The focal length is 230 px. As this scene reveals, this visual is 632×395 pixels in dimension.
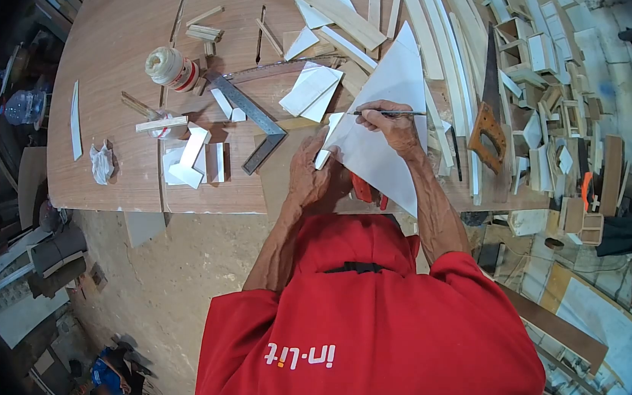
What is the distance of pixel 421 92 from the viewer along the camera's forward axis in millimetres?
448

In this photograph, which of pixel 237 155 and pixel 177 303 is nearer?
pixel 237 155

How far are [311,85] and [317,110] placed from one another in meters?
0.06

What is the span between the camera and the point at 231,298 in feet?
1.14

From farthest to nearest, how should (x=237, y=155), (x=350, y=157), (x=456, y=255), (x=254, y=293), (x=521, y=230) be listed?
1. (x=521, y=230)
2. (x=237, y=155)
3. (x=350, y=157)
4. (x=254, y=293)
5. (x=456, y=255)

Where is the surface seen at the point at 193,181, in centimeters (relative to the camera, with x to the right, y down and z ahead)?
(-25.9, -3.3, 44.6)

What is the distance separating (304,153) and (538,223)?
0.84 meters

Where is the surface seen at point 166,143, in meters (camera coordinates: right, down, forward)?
(-0.374, -0.135, 0.486)

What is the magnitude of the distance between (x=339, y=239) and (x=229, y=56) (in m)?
0.48

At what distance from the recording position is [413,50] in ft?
1.40

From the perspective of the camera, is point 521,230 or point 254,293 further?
point 521,230

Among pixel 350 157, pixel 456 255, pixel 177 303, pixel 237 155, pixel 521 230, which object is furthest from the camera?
pixel 177 303

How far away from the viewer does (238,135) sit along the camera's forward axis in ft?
1.59

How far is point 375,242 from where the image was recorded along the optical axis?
42.0cm

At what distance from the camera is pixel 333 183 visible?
49.2cm

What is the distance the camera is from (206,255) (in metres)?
1.34

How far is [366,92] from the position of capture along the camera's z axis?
0.41 m

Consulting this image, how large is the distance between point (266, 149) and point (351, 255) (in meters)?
0.26

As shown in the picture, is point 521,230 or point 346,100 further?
point 521,230

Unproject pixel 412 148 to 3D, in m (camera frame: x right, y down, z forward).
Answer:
(0.161, -0.083, 0.364)

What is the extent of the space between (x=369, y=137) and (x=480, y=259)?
1.64 meters

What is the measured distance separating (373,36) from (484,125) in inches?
13.27

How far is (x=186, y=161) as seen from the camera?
0.44m
